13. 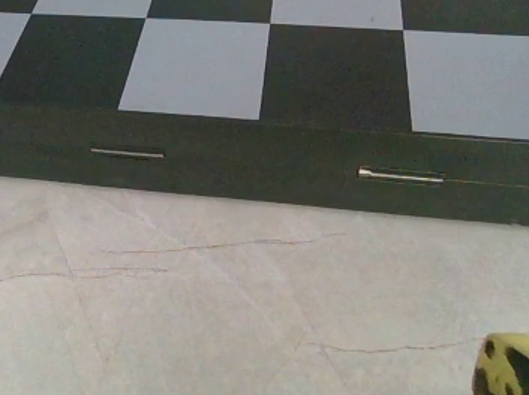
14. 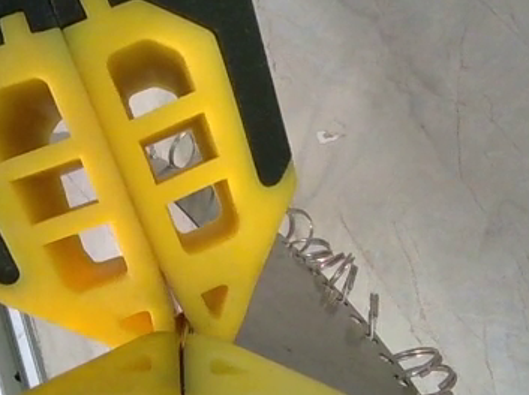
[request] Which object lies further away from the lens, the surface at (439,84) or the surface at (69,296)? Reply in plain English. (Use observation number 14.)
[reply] The surface at (439,84), it's more distant.
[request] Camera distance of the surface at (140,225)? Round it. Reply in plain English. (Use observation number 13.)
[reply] Looks like 7 inches.
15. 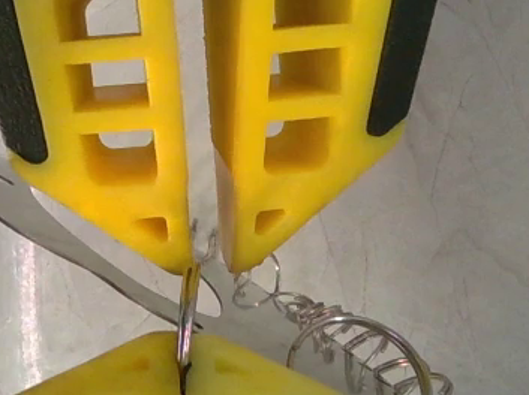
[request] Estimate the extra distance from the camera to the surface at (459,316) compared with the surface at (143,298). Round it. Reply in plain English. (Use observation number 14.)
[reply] Something like 6 inches.
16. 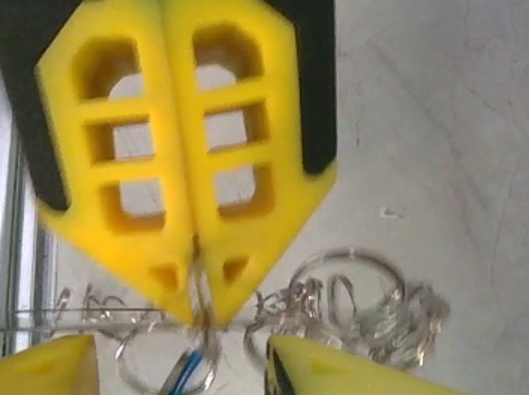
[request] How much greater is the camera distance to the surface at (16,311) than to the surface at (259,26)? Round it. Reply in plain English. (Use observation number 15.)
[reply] Something like 7 inches.
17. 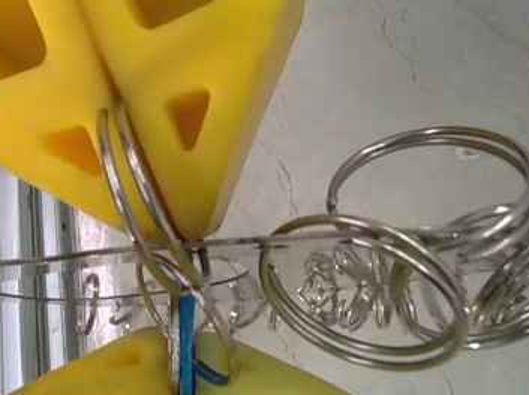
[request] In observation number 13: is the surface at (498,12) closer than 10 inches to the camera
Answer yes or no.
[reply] Yes.
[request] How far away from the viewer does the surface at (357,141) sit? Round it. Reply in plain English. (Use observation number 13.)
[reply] 6 inches.
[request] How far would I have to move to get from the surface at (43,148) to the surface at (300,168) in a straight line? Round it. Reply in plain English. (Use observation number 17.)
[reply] Approximately 8 inches.
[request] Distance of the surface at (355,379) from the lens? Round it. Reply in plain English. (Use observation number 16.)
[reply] 3 inches.
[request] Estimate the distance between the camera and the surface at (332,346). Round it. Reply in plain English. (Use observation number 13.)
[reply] The surface at (332,346) sits about 7 inches away.
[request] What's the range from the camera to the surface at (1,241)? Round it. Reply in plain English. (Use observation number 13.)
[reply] The surface at (1,241) sits about 7 inches away.
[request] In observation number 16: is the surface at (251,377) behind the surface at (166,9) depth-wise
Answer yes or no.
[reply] Yes.
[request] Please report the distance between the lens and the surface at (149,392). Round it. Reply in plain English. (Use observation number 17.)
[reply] Approximately 3 inches.
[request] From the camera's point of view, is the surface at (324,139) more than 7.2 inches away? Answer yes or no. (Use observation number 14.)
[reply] Yes.
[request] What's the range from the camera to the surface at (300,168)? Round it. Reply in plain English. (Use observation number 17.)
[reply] 10 inches or so.
